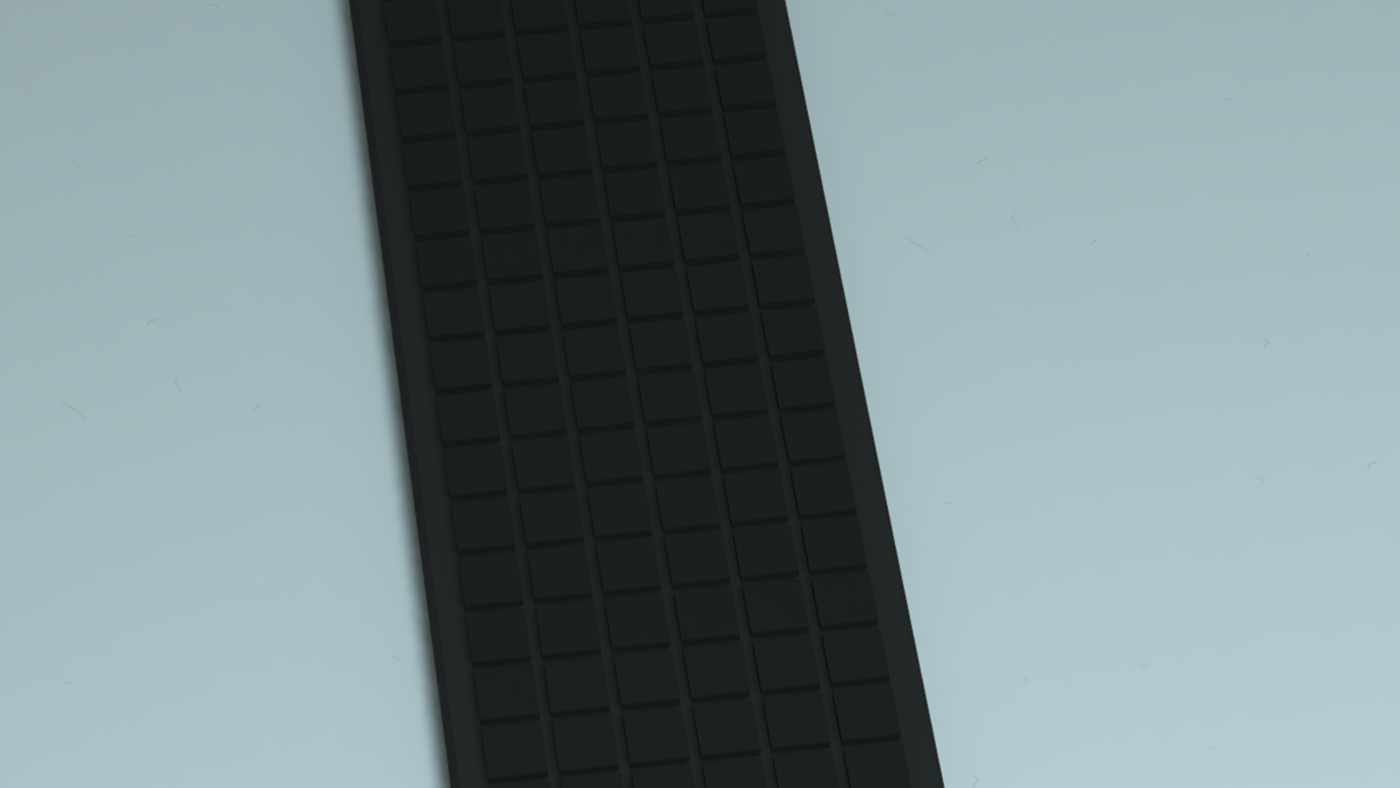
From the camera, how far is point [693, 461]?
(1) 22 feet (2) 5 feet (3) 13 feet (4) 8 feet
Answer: (2)
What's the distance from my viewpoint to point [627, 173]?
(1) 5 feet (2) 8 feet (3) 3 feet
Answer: (1)
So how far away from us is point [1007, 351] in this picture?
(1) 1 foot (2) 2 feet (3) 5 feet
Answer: (3)
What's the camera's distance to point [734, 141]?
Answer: 5 feet
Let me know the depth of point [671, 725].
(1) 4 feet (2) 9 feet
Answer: (1)
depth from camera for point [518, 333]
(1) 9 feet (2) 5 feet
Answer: (2)
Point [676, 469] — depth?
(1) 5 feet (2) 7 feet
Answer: (1)
